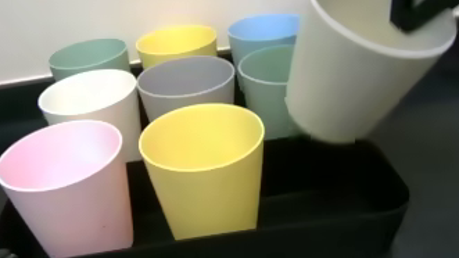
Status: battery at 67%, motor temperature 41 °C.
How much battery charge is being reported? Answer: 67%
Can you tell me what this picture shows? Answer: Rows of cups in pink, yellow, white, grey, green and blue stand in a black tray, while a pale cup is held up at the right by a dark gripper.
open gripper how much for the pink cup @ (61, 187)? Roughly is fine. Write numbers in words. Answer: Seven centimetres.
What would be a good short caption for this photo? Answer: Pastel cups in a black tray
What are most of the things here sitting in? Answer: Most of them are standing in a black tray in front of a pale wall.
